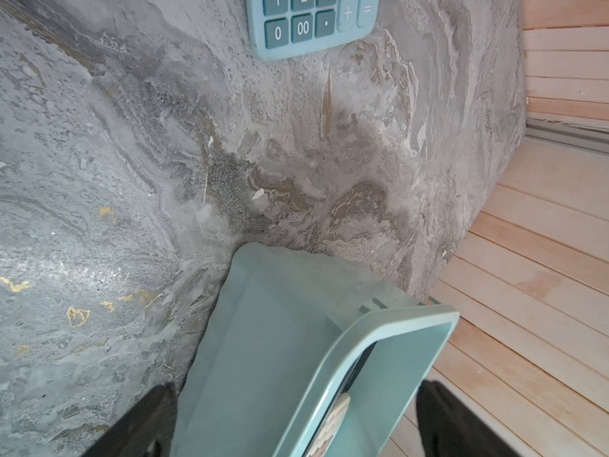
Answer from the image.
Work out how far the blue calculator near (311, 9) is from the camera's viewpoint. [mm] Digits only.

197

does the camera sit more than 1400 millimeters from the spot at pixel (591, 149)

No

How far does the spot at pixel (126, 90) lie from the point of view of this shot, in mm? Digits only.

160

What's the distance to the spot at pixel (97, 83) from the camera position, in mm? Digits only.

151

